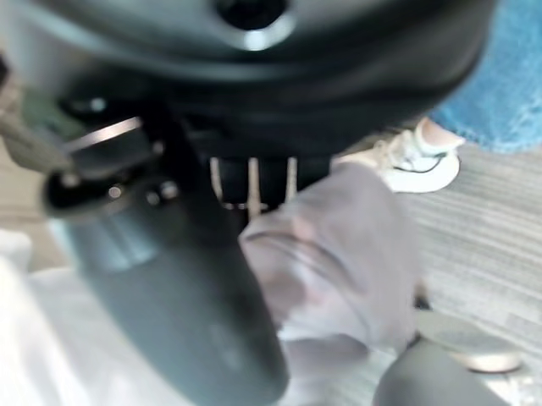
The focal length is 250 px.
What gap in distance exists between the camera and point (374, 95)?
0.185 feet

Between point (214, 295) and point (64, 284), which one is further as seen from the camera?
point (64, 284)

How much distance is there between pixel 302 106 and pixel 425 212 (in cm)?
65.6

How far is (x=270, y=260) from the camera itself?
97 mm

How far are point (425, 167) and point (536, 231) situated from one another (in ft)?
0.852

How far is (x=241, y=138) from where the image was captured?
0.070 metres

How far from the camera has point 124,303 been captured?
0.061 meters

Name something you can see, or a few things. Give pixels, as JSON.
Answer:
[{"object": "cloth", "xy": [339, 255]}]

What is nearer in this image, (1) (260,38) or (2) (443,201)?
(1) (260,38)

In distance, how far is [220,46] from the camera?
0.050 meters

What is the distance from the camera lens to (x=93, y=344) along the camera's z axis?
0.146 metres

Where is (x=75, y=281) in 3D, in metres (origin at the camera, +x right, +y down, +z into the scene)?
(-0.132, 0.048, 0.174)

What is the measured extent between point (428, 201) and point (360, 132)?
64.5cm

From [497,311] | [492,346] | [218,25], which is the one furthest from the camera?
[497,311]

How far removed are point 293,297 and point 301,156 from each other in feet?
0.178

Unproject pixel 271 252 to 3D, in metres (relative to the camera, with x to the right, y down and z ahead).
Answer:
(0.001, 0.016, 0.098)

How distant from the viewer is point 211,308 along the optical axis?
0.066 m

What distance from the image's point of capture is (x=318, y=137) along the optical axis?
0.069 metres
